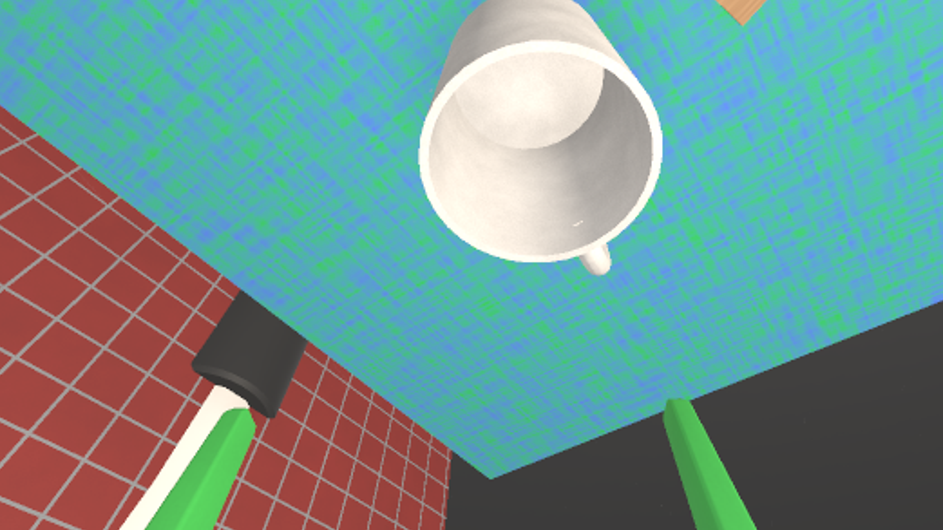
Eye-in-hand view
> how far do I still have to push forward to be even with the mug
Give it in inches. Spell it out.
six inches
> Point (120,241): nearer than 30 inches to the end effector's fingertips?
yes
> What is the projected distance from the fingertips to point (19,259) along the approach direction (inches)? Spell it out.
six inches
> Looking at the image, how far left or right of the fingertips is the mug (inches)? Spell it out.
right one inch
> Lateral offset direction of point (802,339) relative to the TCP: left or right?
right
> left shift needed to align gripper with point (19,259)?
yes
